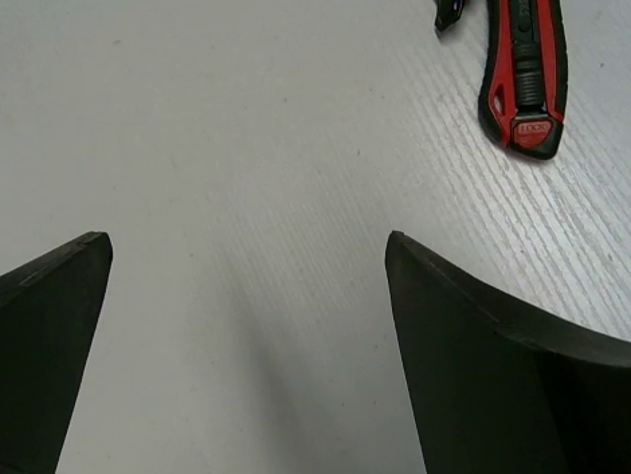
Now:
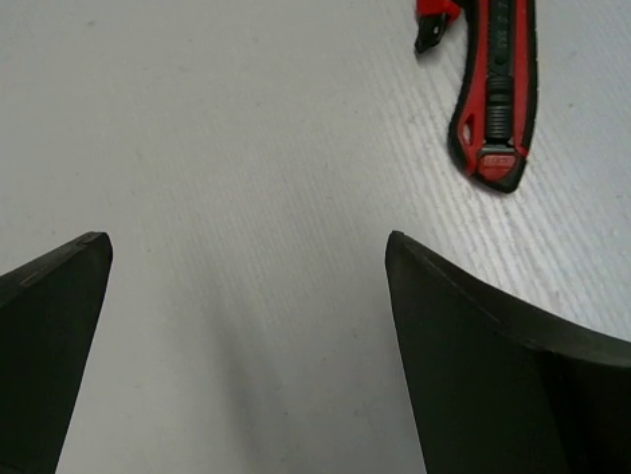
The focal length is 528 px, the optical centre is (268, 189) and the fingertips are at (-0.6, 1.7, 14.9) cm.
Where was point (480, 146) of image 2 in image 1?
[513, 116]
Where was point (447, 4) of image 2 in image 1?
out of view
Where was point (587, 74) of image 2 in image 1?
[616, 32]
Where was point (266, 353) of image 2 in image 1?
[315, 346]
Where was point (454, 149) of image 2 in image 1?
[486, 122]
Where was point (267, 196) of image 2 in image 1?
[303, 190]
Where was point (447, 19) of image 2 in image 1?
out of view
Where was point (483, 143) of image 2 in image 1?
[516, 111]
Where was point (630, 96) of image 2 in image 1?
out of view
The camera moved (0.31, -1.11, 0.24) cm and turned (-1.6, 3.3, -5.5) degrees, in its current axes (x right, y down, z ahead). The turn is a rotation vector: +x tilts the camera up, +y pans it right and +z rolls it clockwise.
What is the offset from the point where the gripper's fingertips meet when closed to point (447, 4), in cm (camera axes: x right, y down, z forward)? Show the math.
Same point in image 1: out of view, so can't triangulate
Depth by eye ≈ 26.4 cm
Right of the camera = (x − centre x) × depth / focal length = (447 − 268) × 26.4 / 528 = 8.9 cm
Down from the camera = (y − centre y) × depth / focal length = (4 − 189) × 26.4 / 528 = -9.2 cm
From the fingertips = (right, down, depth) − fingertips = (8.9, -9.2, 26.4) − (-0.6, 1.7, 14.9) = (9.5, -10.9, 11.5) cm
Between the fingers? no
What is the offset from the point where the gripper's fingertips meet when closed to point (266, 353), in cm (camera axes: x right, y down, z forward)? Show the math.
Same point in image 1: (315, 346)
Lens distortion: small
With the camera's turn undone = (315, 346) rotated by (1.6, -3.3, 5.5) degrees = (270, 332)
Shift in y = 332 − 353 = -21 px
Pixels from centre = 332 − 189 = 143 px
Depth = (focal length × move down − pixels from centre × move ahead) / shift = (528 × (-1.11) − 143 × 0.24) / (-21) = (-586.08 − 34.32) / (-21) = -620.4 / (-21) = 29.5 cm
Right of the camera = (x − centre x) × depth / focal length = (266 − 268) × 29.5 / 528 = -0.1 cm
Down from the camera = (y − centre y) × depth / focal length = (353 − 189) × 29.5 / 528 = 9.2 cm
From the fingertips = (right, down, depth) − fingertips = (-0.1, 9.2, 29.5) − (-0.6, 1.7, 14.9) = (0.5, 7.5, 14.6) cm
Between the fingers? no
